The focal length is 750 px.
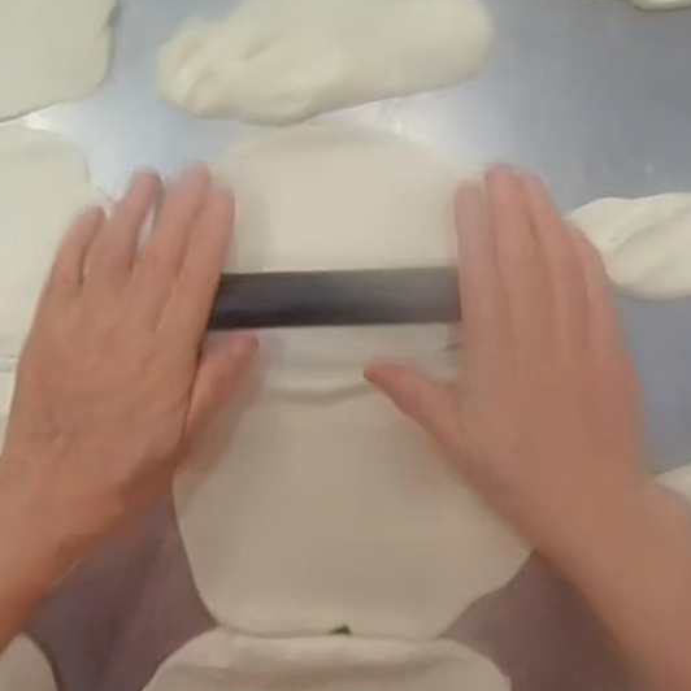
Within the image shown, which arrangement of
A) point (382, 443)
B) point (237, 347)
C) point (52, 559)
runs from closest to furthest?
point (52, 559)
point (237, 347)
point (382, 443)

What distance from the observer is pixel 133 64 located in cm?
37.1

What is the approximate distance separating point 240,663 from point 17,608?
11.1 cm

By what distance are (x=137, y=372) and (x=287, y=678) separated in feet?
0.50

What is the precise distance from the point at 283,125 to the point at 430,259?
10.1 cm

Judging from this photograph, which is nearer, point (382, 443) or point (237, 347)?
point (237, 347)

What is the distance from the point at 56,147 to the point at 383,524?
0.25 m

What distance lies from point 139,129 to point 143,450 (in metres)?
0.16

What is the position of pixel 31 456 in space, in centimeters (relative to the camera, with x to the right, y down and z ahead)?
(-12.6, 4.1, 31.8)

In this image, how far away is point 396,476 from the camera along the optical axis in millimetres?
386

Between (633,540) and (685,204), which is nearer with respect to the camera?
(633,540)

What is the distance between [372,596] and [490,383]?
116 mm

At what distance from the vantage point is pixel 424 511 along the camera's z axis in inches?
15.16

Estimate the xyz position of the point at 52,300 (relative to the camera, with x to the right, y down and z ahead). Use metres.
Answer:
(-0.130, -0.022, 0.335)

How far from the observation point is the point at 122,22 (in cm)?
36.5

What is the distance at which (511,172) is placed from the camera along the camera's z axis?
350 millimetres

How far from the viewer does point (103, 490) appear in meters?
0.32

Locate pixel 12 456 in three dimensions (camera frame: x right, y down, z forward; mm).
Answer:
(-135, 41, 321)

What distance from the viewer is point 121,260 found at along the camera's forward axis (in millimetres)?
337

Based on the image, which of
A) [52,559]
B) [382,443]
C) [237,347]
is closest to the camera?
[52,559]

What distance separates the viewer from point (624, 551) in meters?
0.33

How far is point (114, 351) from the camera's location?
1.083ft
